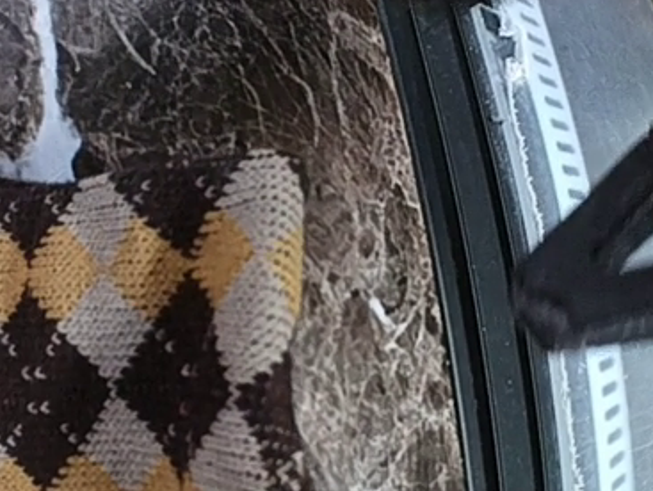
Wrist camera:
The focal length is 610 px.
1. Out of pixel (x=128, y=235) and pixel (x=196, y=148), which is closer in?
[A] pixel (x=128, y=235)
[B] pixel (x=196, y=148)
[A] pixel (x=128, y=235)
2. Is pixel (x=445, y=461) or pixel (x=2, y=340) the nearer one?
[A] pixel (x=2, y=340)
[B] pixel (x=445, y=461)
[A] pixel (x=2, y=340)
3. how far is it pixel (x=2, y=340) to pixel (x=577, y=105)
[A] 28 cm
[B] 132 cm
[C] 61 cm
[D] 287 cm
[A] 28 cm
4. Along the viewing direction, how far away is pixel (x=532, y=45)?
[A] 53 cm
[B] 27 cm
[C] 13 cm
[B] 27 cm
